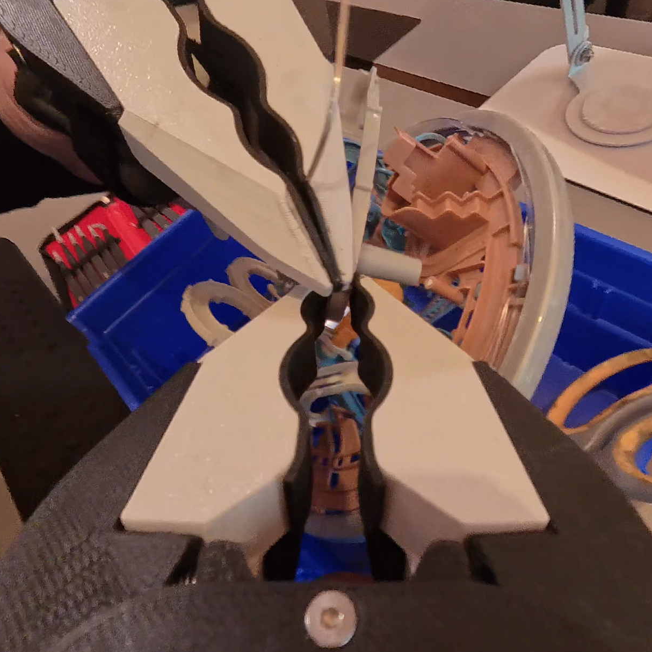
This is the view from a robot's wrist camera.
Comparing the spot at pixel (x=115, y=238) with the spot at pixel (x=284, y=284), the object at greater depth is the spot at pixel (x=115, y=238).
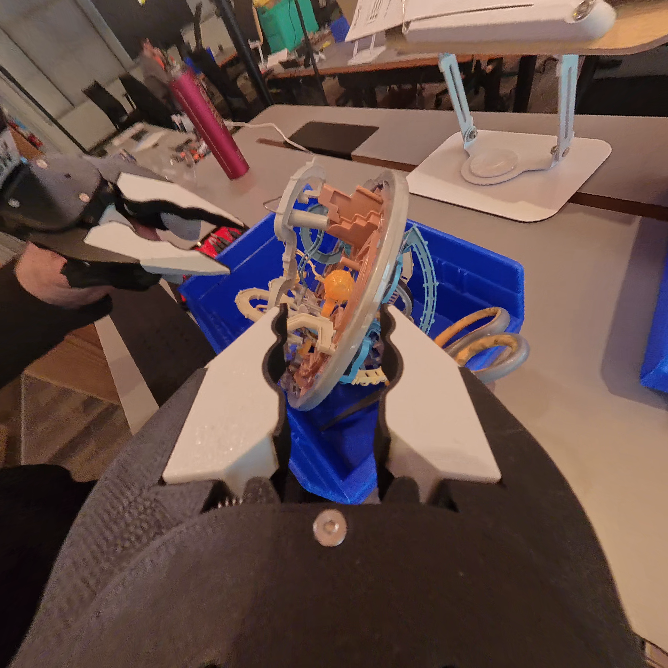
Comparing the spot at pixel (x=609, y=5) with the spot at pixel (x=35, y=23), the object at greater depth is the spot at pixel (x=35, y=23).
